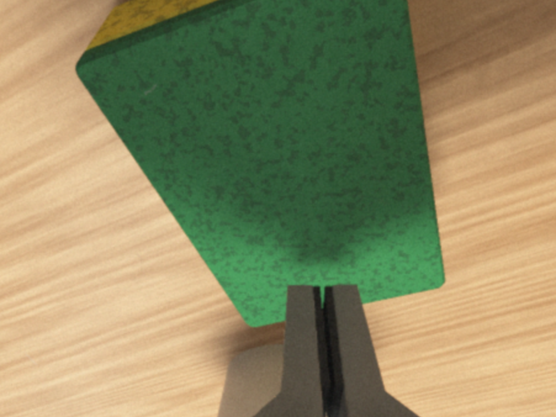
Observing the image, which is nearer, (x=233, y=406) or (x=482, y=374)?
(x=233, y=406)

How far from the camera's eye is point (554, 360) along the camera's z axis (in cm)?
24.4

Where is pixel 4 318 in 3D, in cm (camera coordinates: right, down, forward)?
(-12.5, 5.0, 20.5)

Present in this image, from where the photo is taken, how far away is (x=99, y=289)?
192mm

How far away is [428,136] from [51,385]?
0.234 metres

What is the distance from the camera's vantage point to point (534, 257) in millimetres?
186

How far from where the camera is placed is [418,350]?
233 mm

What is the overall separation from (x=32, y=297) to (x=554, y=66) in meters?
0.210

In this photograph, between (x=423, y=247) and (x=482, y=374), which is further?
(x=482, y=374)

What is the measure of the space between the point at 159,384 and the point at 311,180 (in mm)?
188

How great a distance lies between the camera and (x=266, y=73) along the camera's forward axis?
93 millimetres

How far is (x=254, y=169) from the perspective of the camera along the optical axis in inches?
4.32

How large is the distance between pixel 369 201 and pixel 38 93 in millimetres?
99

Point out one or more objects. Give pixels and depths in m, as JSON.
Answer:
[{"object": "sponge", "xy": [278, 133], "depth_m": 0.103}]

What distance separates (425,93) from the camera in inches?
5.28

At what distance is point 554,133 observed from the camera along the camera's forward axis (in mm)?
145

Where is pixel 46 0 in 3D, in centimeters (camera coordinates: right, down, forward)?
(-5.8, -5.2, 11.3)
